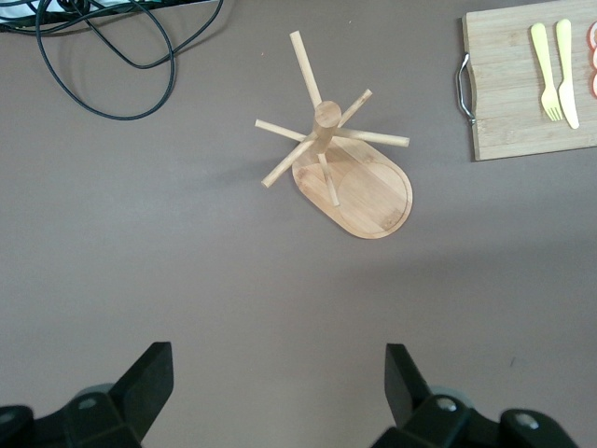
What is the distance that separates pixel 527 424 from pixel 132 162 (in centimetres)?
64.8

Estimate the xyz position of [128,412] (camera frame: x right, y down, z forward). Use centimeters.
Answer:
(-5.5, 5.9, 11.4)

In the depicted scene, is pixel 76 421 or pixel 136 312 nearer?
pixel 76 421

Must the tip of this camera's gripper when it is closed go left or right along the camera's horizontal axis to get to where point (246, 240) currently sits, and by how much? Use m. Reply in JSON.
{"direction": "left", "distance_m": 0.084}

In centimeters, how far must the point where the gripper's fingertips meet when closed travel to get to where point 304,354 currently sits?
49.8

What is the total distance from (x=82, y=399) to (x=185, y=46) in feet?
2.05

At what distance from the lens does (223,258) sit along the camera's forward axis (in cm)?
62.5

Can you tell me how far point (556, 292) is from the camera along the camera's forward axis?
626 millimetres

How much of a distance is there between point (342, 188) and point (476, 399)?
44.5cm

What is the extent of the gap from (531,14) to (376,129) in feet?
1.00

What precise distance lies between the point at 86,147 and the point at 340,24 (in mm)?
478

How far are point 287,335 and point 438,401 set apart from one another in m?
0.55

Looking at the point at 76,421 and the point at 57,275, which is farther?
the point at 57,275

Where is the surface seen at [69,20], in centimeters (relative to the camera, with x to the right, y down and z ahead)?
(-38.2, -34.2, 59.1)

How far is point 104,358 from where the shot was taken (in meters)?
0.64

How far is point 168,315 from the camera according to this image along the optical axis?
0.63 metres

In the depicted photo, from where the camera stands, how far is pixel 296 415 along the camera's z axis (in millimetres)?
643

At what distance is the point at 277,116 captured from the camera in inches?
24.02

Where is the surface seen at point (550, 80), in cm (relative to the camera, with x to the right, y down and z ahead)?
(40.5, -23.9, 58.2)

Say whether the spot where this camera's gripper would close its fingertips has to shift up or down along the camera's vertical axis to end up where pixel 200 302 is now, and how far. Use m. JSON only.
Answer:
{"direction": "down", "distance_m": 0.068}

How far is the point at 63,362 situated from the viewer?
0.64 metres

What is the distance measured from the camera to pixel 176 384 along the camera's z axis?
0.64 meters

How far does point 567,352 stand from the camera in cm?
63.3

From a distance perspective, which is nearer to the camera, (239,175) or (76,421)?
(76,421)

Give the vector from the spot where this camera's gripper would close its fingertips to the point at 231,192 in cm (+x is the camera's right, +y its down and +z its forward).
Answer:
(-10.9, -12.2, 45.4)
